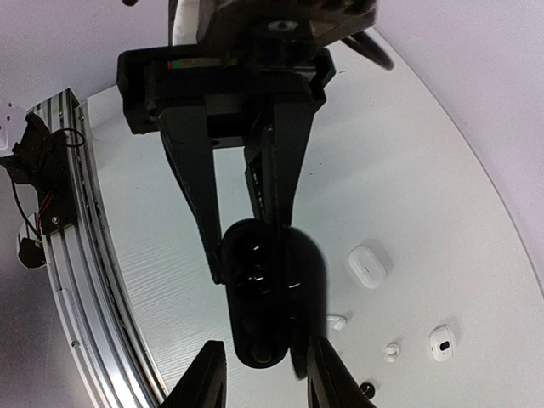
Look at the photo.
> How far apart are the spot at (415, 274) and the spot at (442, 58) in real space, point to point (centimetres)? Leave out the unit.
47
> Can you tell how far the spot at (442, 58) is from the camera (centimetres)? Leave out the unit.
51
> Taking depth into account, what's the distance between the spot at (410, 66) and the spot at (137, 367) (centimetres)? Leave out the unit.
82
> I'm trying to figure out if the spot at (410, 66) or the spot at (415, 274) is closer to the camera. Which?
spot at (415, 274)
